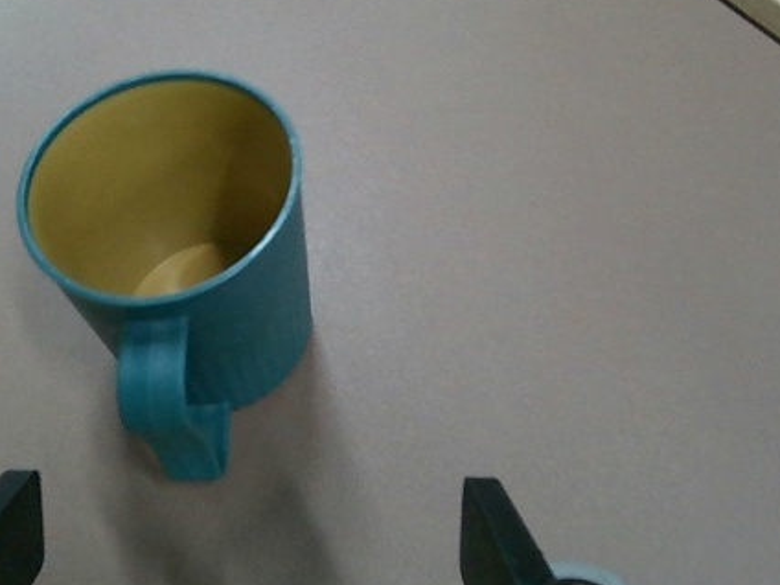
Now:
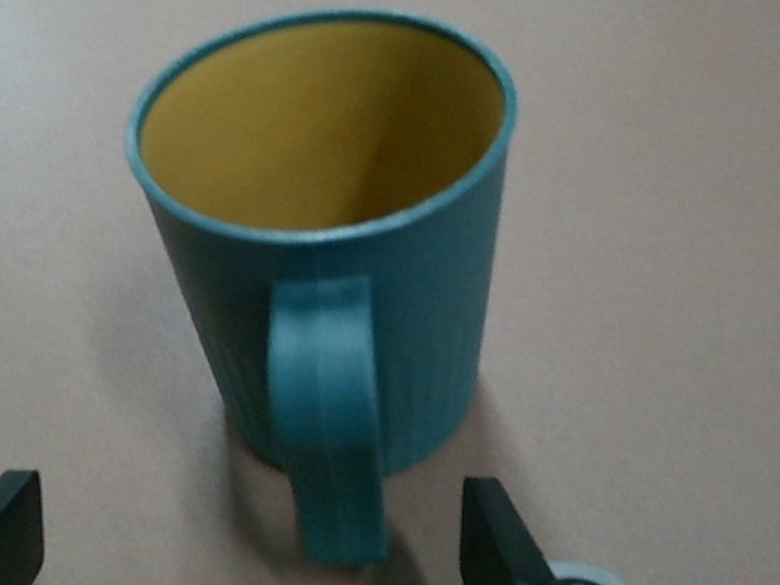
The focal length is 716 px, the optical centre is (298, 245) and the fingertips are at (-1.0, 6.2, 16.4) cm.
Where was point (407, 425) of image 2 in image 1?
[244, 381]
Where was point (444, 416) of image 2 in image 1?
[276, 368]
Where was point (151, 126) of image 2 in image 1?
[35, 185]
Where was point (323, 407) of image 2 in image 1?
[150, 414]
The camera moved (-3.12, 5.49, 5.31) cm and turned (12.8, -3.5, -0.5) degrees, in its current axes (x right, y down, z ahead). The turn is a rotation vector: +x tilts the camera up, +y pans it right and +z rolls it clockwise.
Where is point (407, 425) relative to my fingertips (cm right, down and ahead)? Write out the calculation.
Match in image 1: (244, 381)
Lens distortion: small
Corrected for the turn = (244, 381) rotated by (-12.8, 3.5, 0.5) degrees = (284, 556)
Disparity in y = 556 - 425 = 131 px
Pixels from centre = 556 - 245 = 311 px
Depth = (focal length * move down - pixels from centre * move ahead) / disparity = (716 * 5.49 - 311 * 5.31) / 131 = (3930.84 - 1651.41) / 131 = 2279.43 / 131 = 17.4 cm
Right of the camera = (x - centre x) * depth / focal length = (407 - 298) * 17.4 / 716 = 2.6 cm
Down from the camera = (y - centre y) * depth / focal length = (425 - 245) * 17.4 / 716 = 4.4 cm
Offset = (right, down, depth) - fingertips = (2.6, 4.4, 17.4) - (-1.0, 6.2, 16.4) = (3.6, -1.8, 1.0) cm
Between the fingers? maybe
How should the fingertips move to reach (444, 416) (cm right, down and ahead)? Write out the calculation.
Match in image 1: (276, 368)
Lens distortion: small
Corrected for the turn = (276, 368) rotated by (-12.8, 3.5, 0.5) degrees = (318, 542)
Disparity in x = 318 - 444 = -126 px
Pixels from centre = 318 - 298 = 20 px
Depth = (focal length * move right - pixels from centre * move ahead) / disparity = (716 * (-3.12) - 20 * 5.31) / (-126) = (-2233.92 - 106.2) / (-126) = -2340.12 / (-126) = 18.6 cm
Right of the camera = (x - centre x) * depth / focal length = (444 - 298) * 18.6 / 716 = 3.8 cm
Down from the camera = (y - centre y) * depth / focal length = (416 - 245) * 18.6 / 716 = 4.4 cm
Offset = (right, down, depth) - fingertips = (3.8, 4.4, 18.6) - (-1.0, 6.2, 16.4) = (4.8, -1.8, 2.2) cm
Between the fingers? no
